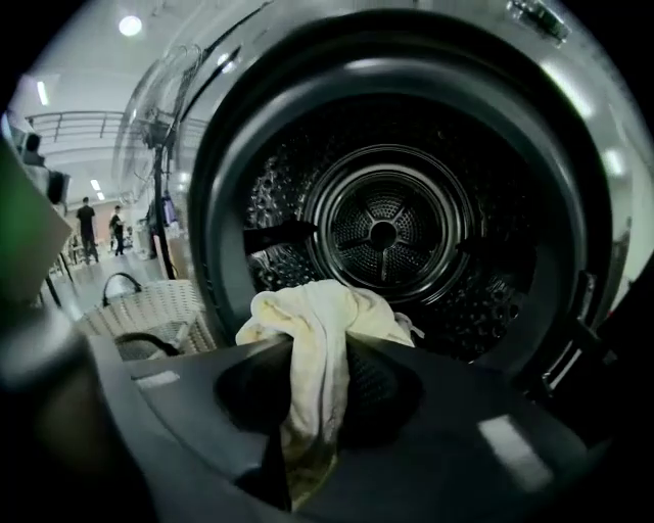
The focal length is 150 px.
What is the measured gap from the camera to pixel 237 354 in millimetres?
58

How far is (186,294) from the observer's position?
356mm

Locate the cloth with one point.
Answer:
(322,312)

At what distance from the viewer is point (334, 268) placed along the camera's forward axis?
0.546 meters

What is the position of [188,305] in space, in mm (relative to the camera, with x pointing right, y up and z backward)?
(-411, -144, -362)

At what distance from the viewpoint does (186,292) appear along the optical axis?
1.168ft

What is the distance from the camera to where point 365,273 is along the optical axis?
0.534 m

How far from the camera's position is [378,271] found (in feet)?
1.686

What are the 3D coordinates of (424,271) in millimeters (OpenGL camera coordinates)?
(329, -43, -458)

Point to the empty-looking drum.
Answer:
(383, 230)

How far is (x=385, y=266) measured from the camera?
1.647 ft

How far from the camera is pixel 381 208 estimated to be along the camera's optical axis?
1.513 ft
